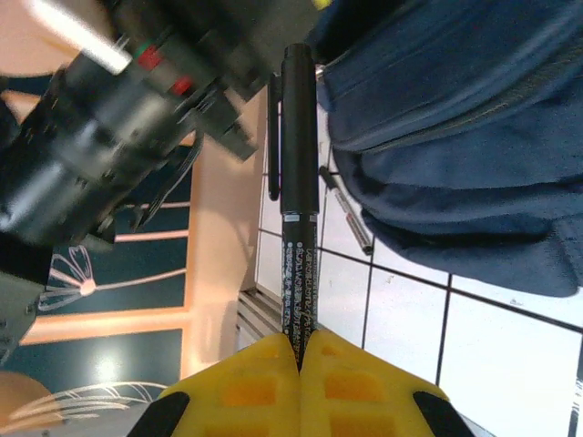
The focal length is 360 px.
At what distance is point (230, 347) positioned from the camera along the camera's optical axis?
2.477ft

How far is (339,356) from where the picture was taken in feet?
0.255

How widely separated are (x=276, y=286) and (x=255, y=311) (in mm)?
103

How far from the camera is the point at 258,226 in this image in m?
0.669

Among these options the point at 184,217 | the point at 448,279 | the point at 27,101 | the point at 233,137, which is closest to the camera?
the point at 233,137

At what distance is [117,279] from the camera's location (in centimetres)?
62.6

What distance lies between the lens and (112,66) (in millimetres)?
132

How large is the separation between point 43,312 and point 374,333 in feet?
1.701

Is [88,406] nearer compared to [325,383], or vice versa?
[325,383]

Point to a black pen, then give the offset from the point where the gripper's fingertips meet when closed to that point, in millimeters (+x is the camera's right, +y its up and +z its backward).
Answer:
(299, 182), offset (0, 45, 0)

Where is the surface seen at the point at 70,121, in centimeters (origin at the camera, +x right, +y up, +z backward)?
(-9.5, 4.3, -15.3)

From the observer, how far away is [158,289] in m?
0.664

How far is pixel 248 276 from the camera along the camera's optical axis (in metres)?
0.744

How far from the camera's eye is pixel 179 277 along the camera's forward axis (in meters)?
0.682

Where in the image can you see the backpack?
[455, 119]

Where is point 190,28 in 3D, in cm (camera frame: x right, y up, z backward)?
(-3.9, 7.5, -13.8)

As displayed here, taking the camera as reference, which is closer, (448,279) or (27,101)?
(448,279)

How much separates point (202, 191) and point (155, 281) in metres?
0.188

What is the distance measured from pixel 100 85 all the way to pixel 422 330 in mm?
314
